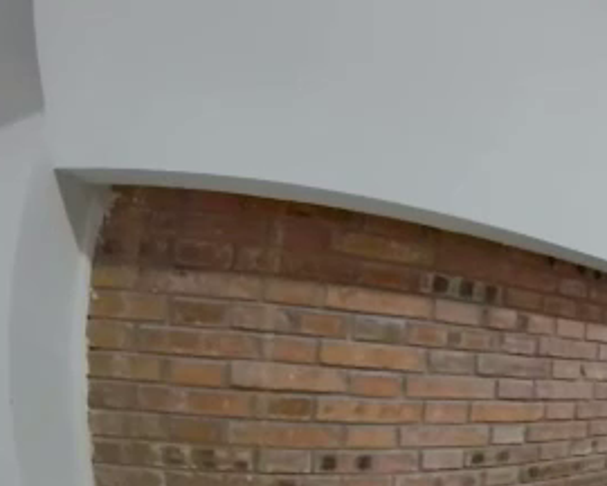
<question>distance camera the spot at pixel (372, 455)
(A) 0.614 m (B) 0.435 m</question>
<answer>A</answer>
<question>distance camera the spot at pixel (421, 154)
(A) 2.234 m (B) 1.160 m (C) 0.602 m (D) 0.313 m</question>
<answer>C</answer>
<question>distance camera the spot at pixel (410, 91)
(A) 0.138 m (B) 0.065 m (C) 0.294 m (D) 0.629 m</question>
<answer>D</answer>
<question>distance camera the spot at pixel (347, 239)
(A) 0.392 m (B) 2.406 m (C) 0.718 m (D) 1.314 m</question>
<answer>C</answer>
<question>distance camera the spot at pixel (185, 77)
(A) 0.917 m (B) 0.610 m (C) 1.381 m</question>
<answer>B</answer>
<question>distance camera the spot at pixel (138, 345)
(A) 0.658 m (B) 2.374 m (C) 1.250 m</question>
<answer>A</answer>
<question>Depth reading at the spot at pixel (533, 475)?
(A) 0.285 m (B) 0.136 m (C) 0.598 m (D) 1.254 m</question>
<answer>C</answer>
